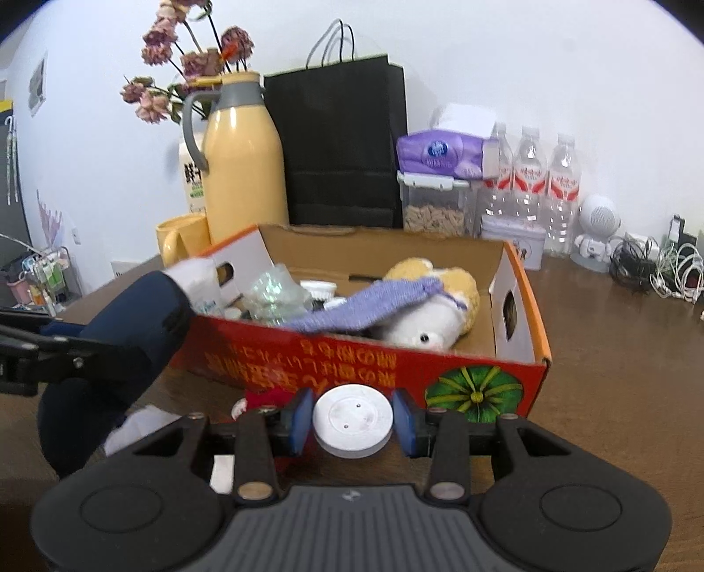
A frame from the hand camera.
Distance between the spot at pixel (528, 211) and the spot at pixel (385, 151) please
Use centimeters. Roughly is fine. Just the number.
27
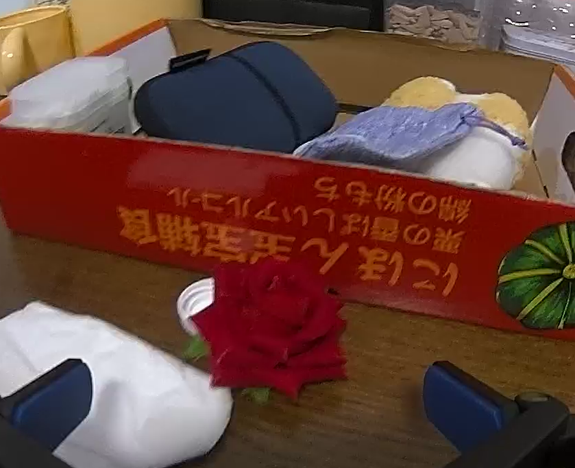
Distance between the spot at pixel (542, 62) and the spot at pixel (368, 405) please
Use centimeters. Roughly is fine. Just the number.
30
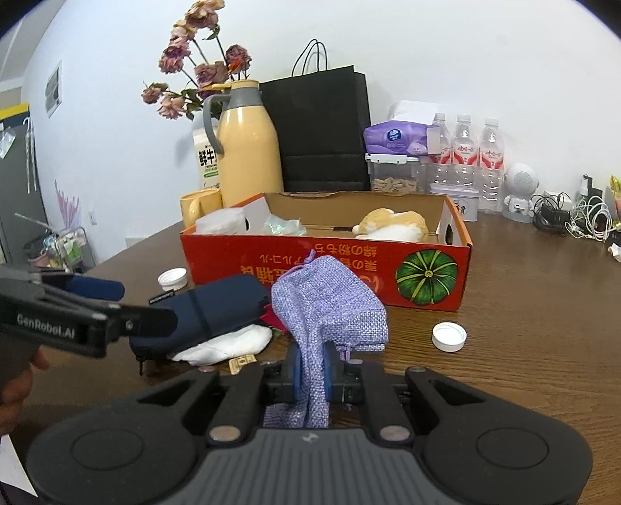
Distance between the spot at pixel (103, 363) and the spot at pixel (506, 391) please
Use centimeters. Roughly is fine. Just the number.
36
